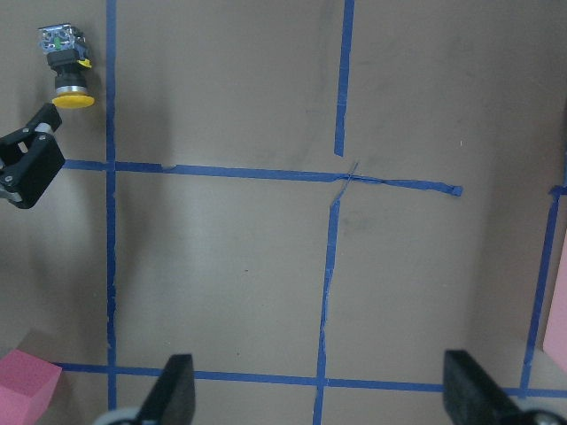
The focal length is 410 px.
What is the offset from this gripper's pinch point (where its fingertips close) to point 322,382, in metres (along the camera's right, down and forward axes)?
(0.031, 0.138, 0.317)

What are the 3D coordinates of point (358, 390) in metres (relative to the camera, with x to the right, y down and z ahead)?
(0.086, 0.206, 0.478)

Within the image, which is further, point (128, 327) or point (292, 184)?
point (128, 327)

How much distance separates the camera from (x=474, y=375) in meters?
0.125

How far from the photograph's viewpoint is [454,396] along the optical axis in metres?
0.137

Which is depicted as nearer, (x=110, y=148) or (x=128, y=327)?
(x=110, y=148)

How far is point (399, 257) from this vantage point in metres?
0.453

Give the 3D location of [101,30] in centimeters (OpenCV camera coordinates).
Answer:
(-18.8, -18.9, 42.2)

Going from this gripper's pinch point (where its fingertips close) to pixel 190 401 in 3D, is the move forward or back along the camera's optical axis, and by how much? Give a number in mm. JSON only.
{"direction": "back", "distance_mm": 19}

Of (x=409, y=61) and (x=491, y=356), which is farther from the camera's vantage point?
(x=491, y=356)

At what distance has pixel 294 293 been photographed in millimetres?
461

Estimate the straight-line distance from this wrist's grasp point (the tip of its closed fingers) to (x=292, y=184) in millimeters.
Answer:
295

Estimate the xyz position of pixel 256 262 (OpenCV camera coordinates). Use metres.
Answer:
(-0.031, 0.054, 0.456)

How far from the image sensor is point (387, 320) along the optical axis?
18.30 inches

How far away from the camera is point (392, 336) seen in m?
0.467

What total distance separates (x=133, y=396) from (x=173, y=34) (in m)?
0.409

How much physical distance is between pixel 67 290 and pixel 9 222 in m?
0.098

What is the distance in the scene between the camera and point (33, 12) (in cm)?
42.1

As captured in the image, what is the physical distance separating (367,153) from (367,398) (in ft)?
0.931

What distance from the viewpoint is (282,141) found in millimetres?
435

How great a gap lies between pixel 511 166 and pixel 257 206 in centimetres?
27.4

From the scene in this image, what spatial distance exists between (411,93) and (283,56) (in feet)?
0.450

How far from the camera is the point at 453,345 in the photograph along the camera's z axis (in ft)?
1.538

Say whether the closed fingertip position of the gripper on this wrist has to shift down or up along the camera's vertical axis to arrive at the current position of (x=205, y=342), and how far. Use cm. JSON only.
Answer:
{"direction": "down", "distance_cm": 9.0}

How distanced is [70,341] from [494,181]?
50.7cm
